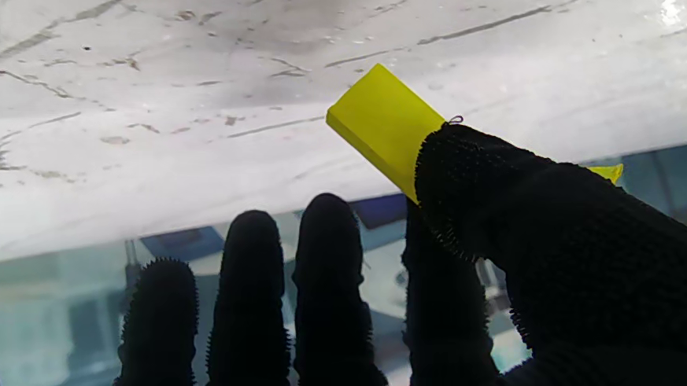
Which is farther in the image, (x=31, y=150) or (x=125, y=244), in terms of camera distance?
(x=125, y=244)

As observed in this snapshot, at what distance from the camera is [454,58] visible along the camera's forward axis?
5.41 inches

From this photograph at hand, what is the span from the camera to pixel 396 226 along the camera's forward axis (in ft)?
2.072

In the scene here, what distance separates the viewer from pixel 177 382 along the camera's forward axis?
4.68 inches

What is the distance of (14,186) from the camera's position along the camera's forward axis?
6.87 inches

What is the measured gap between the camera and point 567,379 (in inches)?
1.90

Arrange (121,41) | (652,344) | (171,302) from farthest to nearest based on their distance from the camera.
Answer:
(171,302), (121,41), (652,344)

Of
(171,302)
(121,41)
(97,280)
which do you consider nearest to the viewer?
(121,41)

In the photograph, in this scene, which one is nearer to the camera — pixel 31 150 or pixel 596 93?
pixel 31 150

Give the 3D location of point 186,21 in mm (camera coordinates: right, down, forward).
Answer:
(-32, -36, 93)

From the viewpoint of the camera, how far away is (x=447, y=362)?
110 millimetres

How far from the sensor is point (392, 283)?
0.602 m

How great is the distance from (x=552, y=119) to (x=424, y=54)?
0.515 ft

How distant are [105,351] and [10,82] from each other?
461 millimetres

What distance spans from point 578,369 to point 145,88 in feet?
0.383

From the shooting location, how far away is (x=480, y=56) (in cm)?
13.9

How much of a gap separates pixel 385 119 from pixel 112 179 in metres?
0.138

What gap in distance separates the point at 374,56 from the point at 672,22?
105 millimetres

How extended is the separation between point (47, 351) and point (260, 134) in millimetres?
441

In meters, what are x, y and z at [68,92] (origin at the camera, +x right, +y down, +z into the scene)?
(-0.068, -0.025, 0.111)

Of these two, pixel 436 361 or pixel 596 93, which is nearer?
pixel 436 361

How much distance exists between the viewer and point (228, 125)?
0.158 m

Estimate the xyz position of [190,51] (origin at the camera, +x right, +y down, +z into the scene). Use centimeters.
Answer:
(-3.6, -3.3, 10.4)
